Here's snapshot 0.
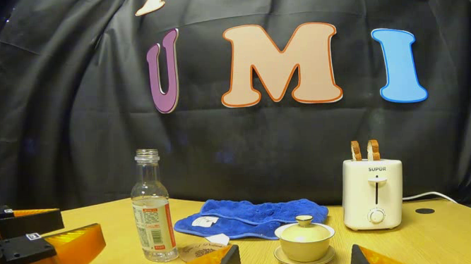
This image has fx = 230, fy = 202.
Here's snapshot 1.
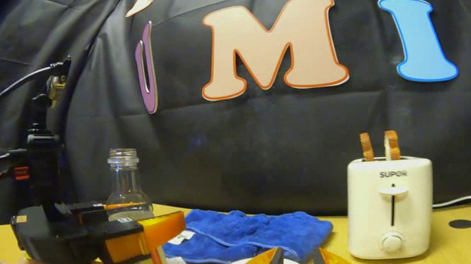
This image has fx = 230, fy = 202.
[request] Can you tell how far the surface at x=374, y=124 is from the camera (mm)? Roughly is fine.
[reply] 441
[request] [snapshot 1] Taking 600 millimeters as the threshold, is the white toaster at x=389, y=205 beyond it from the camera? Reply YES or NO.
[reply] NO.
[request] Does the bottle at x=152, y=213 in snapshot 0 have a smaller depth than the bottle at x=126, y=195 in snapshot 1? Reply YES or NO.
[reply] NO.
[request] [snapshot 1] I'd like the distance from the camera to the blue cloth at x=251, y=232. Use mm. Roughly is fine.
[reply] 379
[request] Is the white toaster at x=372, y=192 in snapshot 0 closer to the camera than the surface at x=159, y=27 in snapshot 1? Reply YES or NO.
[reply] YES.
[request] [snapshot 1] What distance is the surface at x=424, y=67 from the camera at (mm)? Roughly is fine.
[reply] 375
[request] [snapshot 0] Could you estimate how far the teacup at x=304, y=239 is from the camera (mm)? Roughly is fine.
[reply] 269
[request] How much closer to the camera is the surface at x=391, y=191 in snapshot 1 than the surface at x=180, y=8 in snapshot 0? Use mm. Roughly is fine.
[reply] 637
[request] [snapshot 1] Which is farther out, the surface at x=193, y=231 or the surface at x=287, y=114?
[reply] surface at x=287, y=114
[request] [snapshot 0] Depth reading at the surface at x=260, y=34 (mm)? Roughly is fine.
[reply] 706
